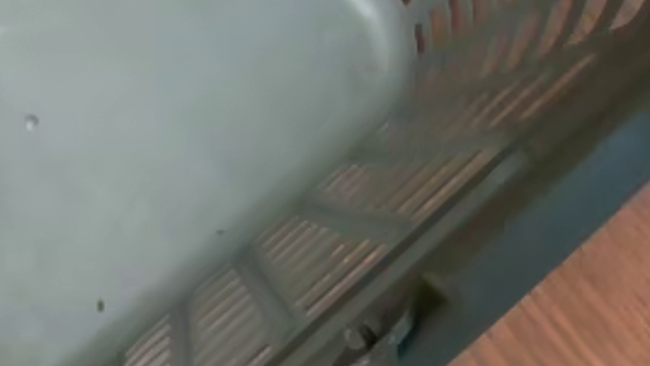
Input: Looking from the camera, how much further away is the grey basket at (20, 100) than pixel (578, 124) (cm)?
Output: 21.9 cm
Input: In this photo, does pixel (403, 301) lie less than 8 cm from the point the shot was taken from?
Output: No
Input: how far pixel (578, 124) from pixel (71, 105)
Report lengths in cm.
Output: 29.0 cm
